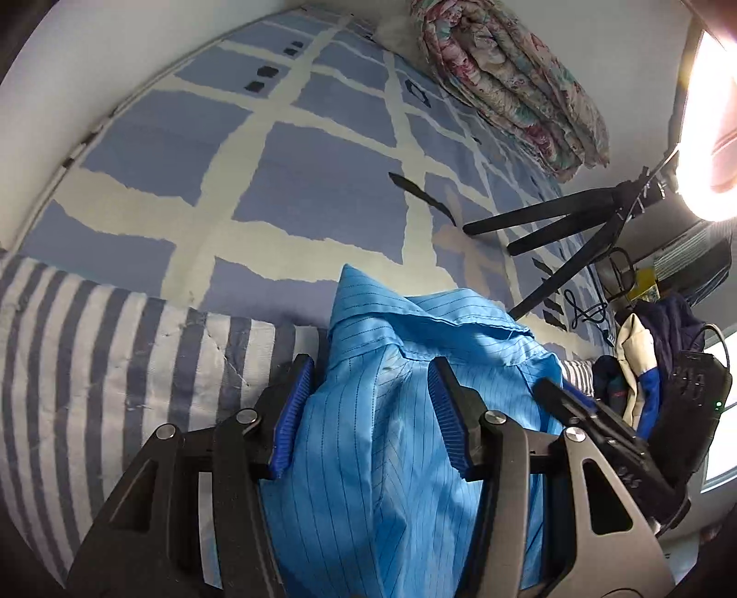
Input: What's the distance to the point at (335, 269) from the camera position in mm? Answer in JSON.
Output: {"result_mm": 168}
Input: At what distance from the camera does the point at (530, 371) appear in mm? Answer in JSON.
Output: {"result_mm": 175}
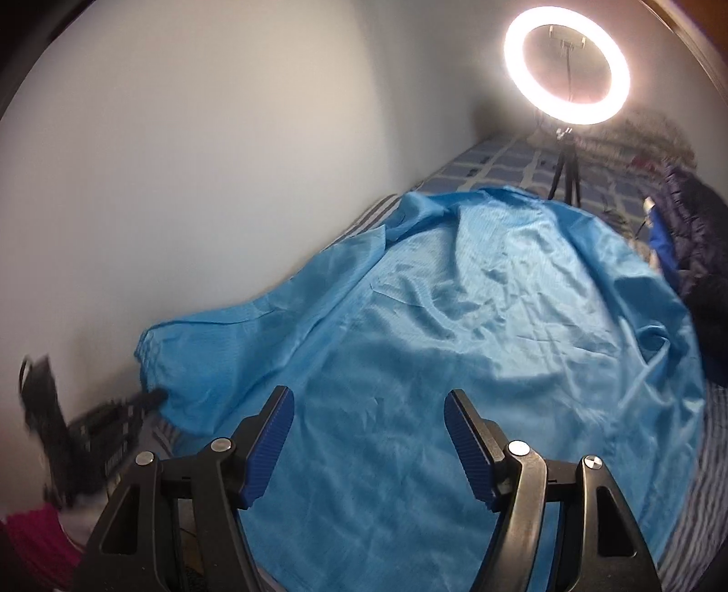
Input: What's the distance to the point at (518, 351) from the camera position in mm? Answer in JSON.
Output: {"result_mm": 241}
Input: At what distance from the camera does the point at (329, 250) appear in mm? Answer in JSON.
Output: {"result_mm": 462}
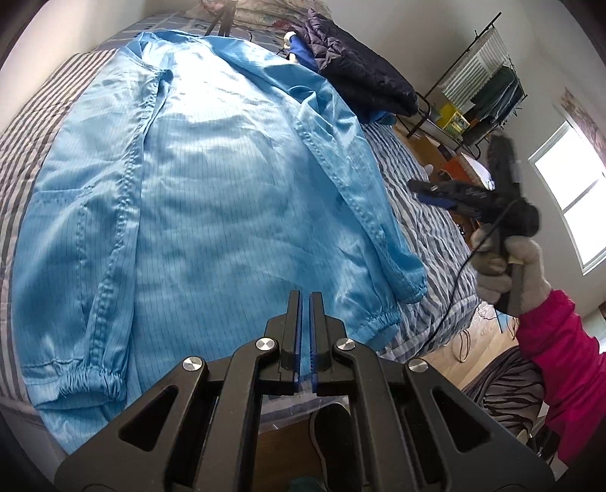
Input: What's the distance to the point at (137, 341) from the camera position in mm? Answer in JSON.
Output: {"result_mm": 135}
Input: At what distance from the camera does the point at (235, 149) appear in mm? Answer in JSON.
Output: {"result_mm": 266}
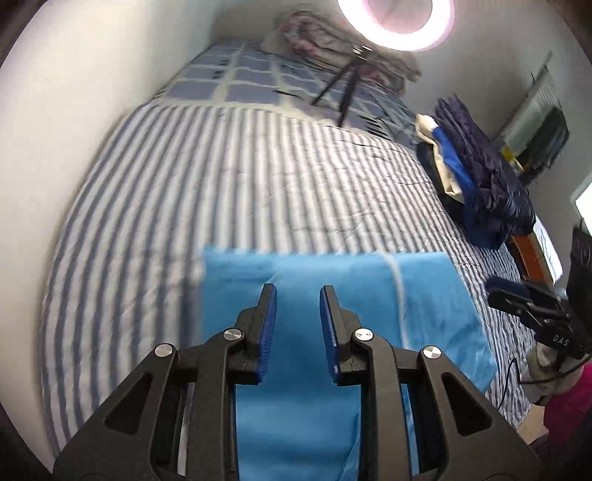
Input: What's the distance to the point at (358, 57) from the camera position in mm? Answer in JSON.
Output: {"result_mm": 357}
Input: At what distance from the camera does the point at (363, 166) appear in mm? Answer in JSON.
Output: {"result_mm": 377}
